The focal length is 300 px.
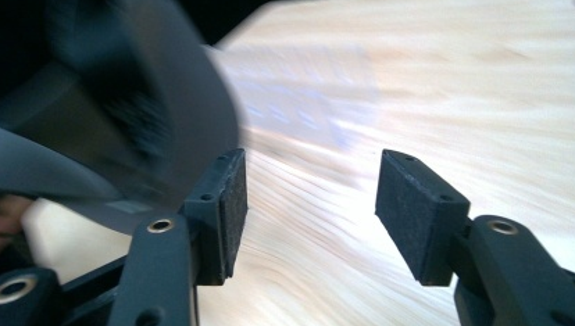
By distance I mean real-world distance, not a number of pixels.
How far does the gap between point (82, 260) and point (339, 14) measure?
494 mm

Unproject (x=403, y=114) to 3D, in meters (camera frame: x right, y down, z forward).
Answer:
(0.108, -0.045, 0.281)

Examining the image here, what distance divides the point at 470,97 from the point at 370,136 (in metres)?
0.091

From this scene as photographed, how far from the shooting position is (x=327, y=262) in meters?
0.217

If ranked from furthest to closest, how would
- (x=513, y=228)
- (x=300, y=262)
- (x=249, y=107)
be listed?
(x=249, y=107) > (x=300, y=262) > (x=513, y=228)

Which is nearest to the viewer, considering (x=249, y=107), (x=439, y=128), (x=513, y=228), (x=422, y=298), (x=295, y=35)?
(x=513, y=228)

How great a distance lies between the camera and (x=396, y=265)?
0.644 feet

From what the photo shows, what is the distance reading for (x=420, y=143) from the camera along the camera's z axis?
251mm

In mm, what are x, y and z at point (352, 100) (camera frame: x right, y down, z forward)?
(69, -67, 324)

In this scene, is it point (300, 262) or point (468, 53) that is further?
point (468, 53)

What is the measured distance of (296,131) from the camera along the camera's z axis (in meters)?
0.328

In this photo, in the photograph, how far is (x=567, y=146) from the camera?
0.656 ft

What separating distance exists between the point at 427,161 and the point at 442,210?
18.0cm

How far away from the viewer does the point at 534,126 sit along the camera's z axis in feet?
0.718

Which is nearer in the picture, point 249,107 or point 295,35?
point 249,107

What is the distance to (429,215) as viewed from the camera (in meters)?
0.075

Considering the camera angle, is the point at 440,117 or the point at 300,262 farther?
the point at 440,117

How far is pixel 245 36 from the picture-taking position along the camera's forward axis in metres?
0.596

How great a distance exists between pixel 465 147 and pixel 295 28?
0.387 m

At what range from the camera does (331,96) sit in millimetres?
342

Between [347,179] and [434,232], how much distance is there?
7.21 inches

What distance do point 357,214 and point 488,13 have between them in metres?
0.286

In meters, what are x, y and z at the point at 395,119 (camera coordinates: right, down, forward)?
(0.100, -0.040, 0.280)
